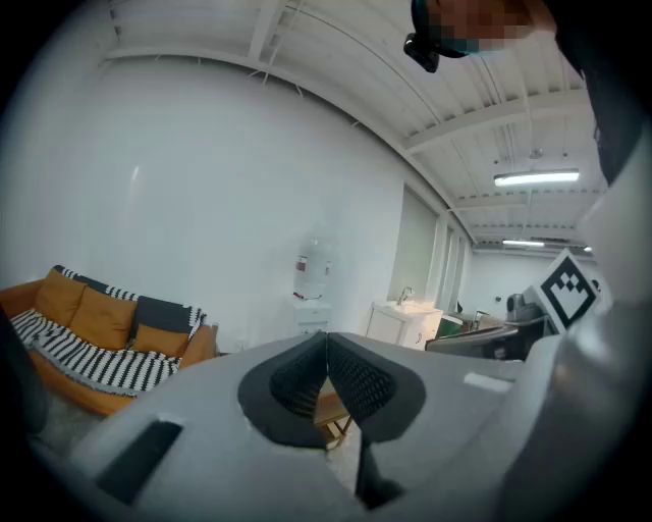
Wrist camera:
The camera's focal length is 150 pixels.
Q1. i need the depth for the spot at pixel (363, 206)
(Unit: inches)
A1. About 62 in.

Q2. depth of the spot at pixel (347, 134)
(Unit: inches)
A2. About 56 in.

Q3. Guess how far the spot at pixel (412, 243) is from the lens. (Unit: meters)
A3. About 2.39 m.

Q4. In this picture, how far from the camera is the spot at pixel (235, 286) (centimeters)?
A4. About 101 cm.

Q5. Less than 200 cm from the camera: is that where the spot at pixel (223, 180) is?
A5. Yes.

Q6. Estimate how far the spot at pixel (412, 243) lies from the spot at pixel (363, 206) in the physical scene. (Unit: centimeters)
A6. About 137 cm.

